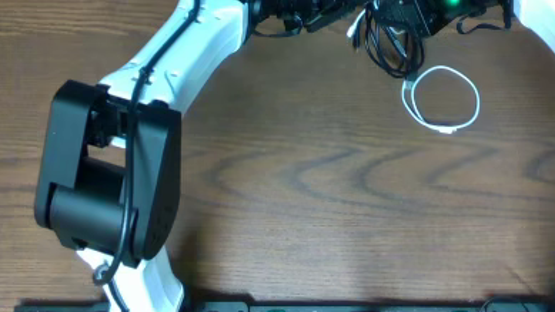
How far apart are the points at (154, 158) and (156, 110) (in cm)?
3.6
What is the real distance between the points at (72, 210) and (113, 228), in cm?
3.5
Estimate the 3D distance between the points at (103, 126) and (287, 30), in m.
0.349
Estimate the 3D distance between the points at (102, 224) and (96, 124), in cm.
7.8
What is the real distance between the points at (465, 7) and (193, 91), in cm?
33.4
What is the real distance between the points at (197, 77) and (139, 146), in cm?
10.8
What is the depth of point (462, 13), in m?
0.739
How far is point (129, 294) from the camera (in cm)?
58.1
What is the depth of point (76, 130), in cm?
47.1
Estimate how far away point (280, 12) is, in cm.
75.0
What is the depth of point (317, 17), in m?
0.777
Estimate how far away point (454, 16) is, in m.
0.748
